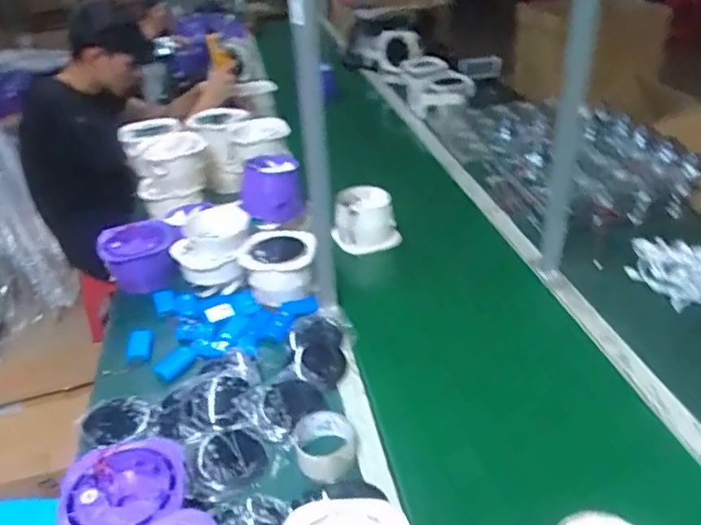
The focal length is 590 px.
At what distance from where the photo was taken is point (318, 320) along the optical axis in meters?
1.09

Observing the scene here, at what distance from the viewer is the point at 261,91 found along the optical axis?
2.27 m

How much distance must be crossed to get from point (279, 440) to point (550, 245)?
71.8cm

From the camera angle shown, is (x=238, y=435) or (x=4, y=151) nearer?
(x=238, y=435)

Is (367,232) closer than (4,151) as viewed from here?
Yes

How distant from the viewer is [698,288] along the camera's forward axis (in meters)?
1.12

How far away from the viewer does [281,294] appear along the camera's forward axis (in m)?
1.14

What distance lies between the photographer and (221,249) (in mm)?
1162

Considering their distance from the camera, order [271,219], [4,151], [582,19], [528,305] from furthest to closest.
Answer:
[4,151] → [271,219] → [528,305] → [582,19]

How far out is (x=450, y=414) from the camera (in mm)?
1169

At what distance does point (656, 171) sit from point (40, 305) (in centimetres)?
216.3

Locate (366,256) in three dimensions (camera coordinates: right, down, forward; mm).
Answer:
(36, -14, 1342)

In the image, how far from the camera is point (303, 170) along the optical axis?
1216 millimetres

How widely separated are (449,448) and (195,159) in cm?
88.2

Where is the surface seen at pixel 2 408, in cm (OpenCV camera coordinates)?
(-90.2, 37.9, 153.5)

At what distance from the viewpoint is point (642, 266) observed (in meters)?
1.20

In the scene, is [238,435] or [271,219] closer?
[238,435]

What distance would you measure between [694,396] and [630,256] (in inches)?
12.66

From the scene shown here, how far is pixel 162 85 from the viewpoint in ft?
8.10

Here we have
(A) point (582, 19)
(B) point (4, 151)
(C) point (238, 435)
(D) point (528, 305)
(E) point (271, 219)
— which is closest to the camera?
(C) point (238, 435)

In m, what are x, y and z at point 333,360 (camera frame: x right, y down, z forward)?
(-0.029, 0.164, 0.992)

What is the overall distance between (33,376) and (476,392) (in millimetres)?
1256

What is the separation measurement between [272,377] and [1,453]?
2.929 feet
